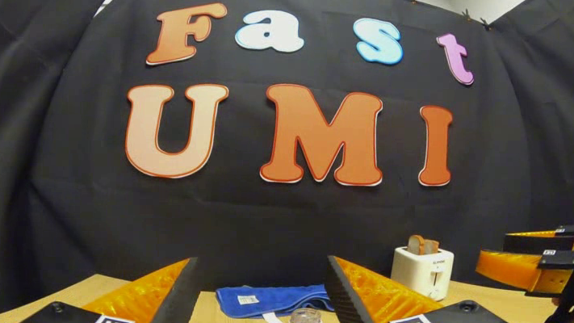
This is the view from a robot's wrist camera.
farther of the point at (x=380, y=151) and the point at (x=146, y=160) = the point at (x=380, y=151)
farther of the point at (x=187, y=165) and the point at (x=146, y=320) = the point at (x=187, y=165)
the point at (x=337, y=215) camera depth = 67 cm
